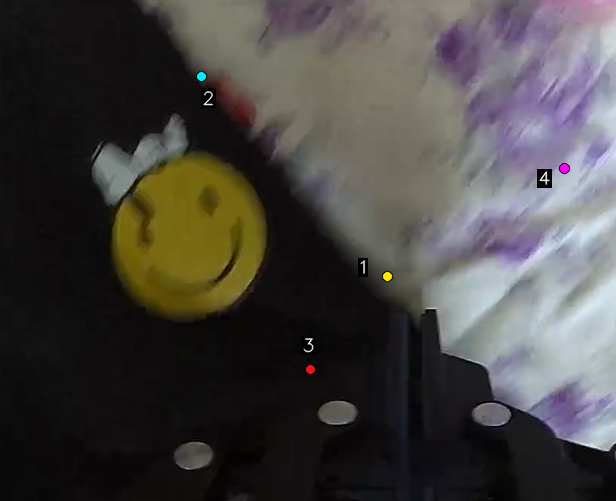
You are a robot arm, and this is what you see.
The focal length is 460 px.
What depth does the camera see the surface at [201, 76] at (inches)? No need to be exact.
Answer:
5 inches
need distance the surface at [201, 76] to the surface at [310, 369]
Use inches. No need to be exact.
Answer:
4 inches
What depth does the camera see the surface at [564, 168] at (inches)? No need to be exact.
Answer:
5 inches
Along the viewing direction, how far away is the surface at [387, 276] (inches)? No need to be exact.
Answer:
5 inches
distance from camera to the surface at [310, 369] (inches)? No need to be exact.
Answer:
5 inches
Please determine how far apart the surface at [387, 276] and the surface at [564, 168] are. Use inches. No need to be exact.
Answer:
3 inches
